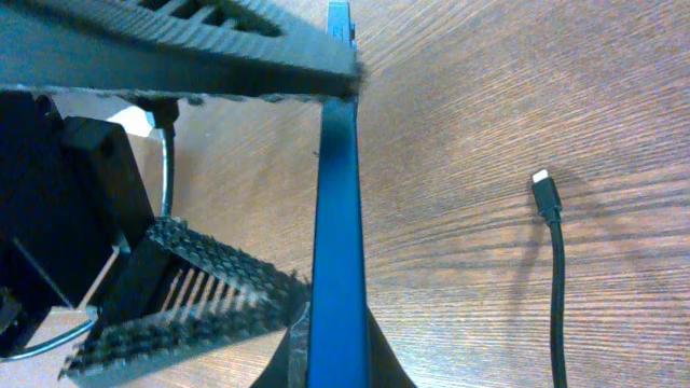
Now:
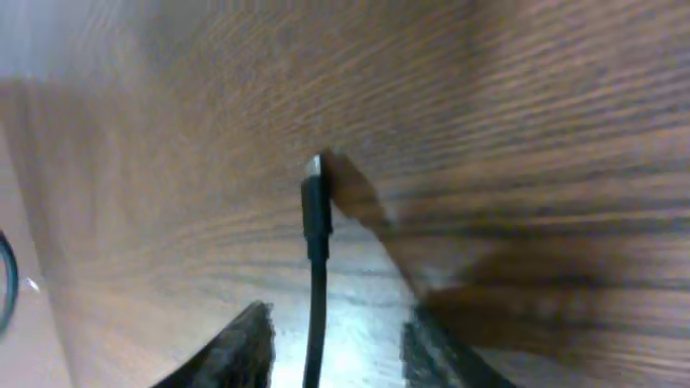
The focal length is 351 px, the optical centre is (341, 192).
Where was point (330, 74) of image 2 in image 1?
[560, 124]
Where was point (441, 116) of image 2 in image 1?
[649, 143]
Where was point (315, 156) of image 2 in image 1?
[542, 170]
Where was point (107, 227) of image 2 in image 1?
[263, 246]
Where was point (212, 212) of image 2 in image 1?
[419, 218]
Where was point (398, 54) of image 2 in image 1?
[617, 113]
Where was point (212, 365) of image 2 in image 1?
on the gripper
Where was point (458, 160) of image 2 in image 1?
[662, 164]
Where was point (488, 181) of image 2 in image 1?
[686, 174]
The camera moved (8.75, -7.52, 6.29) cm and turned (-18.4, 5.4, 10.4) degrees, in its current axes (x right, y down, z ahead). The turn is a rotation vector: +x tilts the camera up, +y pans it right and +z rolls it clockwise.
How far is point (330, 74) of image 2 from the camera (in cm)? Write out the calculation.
Same point in image 1: (560, 124)
Lens distortion: small
With the camera's turn undone = (560, 124) rotated by (18.4, -5.4, -10.4) degrees = (516, -39)
Parallax in x = 516 − 330 = 186 px
Pixels from centre = 516 − 341 = 175 px
Depth = (focal length × move right − pixels from centre × move ahead) / parallax = (351 × 8.75 − 175 × 6.29) / 186 = (3071.25 − 1100.75) / 186 = 1970.5 / 186 = 10.6 cm
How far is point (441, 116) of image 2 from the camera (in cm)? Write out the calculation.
Same point in image 1: (649, 143)
Lens distortion: small
With the camera's turn undone = (649, 143) rotated by (18.4, -5.4, -10.4) degrees = (604, -30)
Parallax in x = 604 − 441 = 163 px
Pixels from centre = 604 − 341 = 263 px
Depth = (focal length × move right − pixels from centre × move ahead) / parallax = (351 × 8.75 − 263 × 6.29) / 163 = (3071.25 − 1654.27) / 163 = 1416.98 / 163 = 8.7 cm
